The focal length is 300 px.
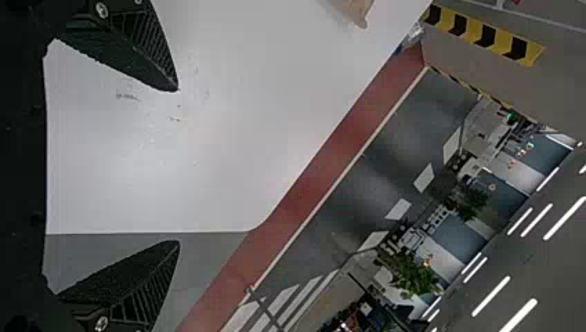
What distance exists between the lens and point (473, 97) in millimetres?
5307

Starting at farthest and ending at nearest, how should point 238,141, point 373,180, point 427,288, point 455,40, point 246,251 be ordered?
point 427,288 > point 373,180 > point 246,251 > point 455,40 > point 238,141

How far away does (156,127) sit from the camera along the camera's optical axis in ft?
0.865

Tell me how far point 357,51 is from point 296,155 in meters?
0.169

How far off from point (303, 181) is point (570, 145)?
977.0 centimetres

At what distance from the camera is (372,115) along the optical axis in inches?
104.94

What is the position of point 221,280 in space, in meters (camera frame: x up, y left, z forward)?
(-0.993, 0.652, 2.576)

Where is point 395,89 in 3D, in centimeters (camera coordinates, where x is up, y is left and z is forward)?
(67.6, -88.2, 268.3)

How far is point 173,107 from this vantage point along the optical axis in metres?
0.263

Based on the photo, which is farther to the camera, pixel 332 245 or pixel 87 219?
pixel 332 245

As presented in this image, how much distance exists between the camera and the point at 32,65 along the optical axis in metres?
0.102

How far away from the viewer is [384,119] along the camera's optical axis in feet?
9.613

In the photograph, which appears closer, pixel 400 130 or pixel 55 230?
pixel 55 230

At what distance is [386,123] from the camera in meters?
3.036

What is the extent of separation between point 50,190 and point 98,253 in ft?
4.679

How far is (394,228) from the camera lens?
8.482 meters

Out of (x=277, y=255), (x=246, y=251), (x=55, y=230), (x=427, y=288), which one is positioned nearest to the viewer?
(x=55, y=230)

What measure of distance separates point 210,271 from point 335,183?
1.461 m

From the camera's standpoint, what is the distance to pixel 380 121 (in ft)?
9.529

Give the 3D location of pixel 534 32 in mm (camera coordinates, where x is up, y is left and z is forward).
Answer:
(768, -1374, 1728)

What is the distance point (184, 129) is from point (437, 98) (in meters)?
4.053

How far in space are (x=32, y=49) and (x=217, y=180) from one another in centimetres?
26.9

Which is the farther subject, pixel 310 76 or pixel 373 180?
pixel 373 180
